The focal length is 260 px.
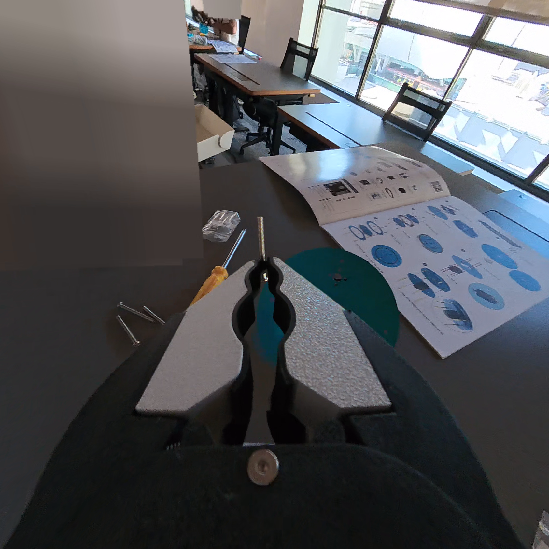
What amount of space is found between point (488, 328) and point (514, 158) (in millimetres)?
3534

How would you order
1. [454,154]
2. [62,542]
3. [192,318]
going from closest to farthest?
[62,542] < [192,318] < [454,154]

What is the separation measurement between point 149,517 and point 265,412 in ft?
0.54

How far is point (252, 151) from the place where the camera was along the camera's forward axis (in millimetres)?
3184

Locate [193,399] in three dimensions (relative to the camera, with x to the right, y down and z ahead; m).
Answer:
(-0.021, 0.032, 0.064)

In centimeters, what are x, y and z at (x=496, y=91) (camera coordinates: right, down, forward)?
(218.5, -179.8, 273.4)

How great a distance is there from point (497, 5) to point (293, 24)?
2695 mm

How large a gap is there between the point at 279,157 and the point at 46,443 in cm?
48.3

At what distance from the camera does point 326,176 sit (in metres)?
0.43

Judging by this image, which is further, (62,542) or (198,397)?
(198,397)

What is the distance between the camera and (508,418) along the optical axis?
0.22m

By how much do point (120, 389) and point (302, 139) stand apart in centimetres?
217.0

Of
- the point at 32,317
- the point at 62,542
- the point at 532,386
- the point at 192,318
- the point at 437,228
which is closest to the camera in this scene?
the point at 62,542

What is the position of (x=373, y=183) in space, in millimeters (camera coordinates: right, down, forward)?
(159, -144, 435)

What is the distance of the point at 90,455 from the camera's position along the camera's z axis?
0.05m

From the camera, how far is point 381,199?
1.370 ft

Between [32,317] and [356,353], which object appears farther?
[32,317]

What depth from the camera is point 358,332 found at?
0.09 m

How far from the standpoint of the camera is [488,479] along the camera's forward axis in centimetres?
18.5

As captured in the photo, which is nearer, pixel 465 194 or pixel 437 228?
pixel 437 228

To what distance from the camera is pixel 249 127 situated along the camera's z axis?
3.65m

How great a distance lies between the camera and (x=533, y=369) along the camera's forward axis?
10.05 inches

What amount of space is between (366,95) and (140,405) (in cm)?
477.8
